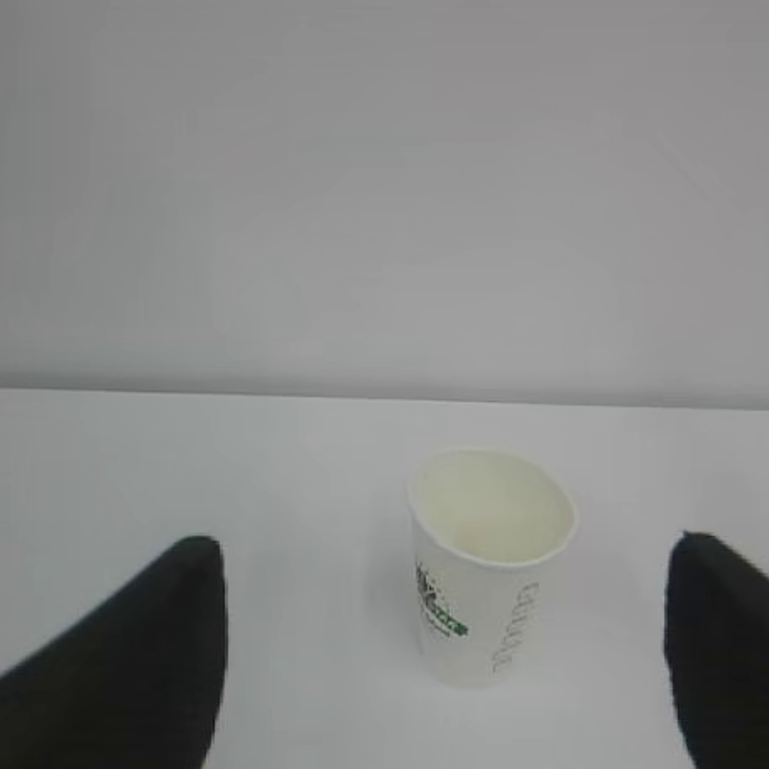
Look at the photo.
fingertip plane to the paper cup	32.0 cm
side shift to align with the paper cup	right 3.1 cm
